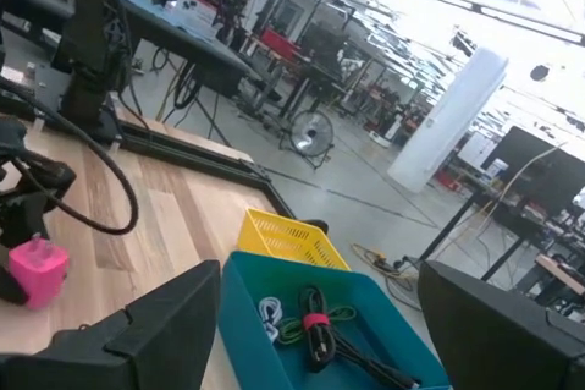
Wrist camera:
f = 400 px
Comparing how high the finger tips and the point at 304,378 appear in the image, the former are higher.
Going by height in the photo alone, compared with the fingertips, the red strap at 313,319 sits lower.
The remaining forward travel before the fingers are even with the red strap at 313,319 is 298 mm.
